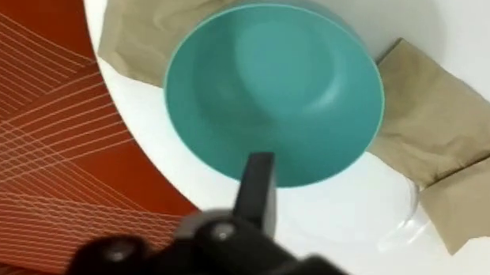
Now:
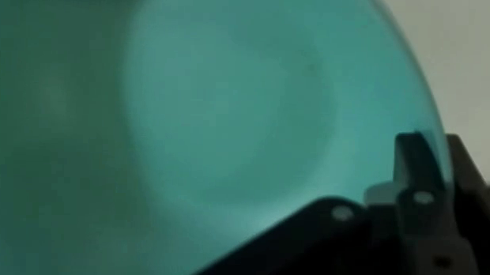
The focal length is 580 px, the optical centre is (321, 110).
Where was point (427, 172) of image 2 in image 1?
on the gripper
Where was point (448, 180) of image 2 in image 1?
on the gripper
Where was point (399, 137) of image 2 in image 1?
on the gripper
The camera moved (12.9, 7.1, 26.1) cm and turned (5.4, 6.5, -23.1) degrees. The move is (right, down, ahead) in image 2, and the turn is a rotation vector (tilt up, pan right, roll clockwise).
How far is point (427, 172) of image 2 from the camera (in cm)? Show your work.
Match in image 1: it moves with the camera, so can't triangulate
Estimated depth ≈ 14.2 cm
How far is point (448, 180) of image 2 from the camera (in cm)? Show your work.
Match in image 1: it moves with the camera, so can't triangulate
Estimated depth ≈ 13.9 cm
